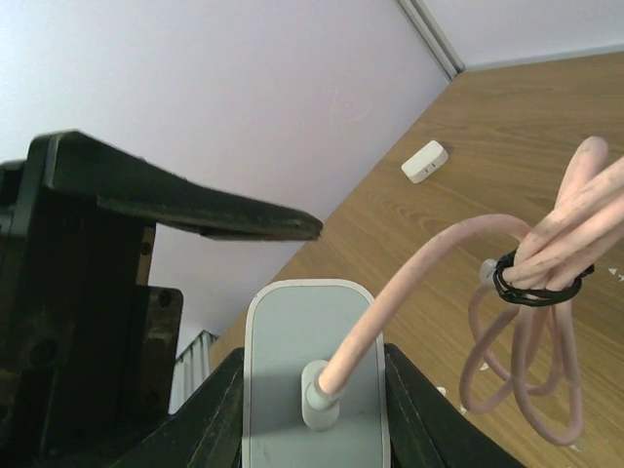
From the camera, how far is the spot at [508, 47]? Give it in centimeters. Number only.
60.2
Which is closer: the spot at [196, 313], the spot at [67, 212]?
spot at [67, 212]
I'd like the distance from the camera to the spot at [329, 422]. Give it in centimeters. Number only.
6.9
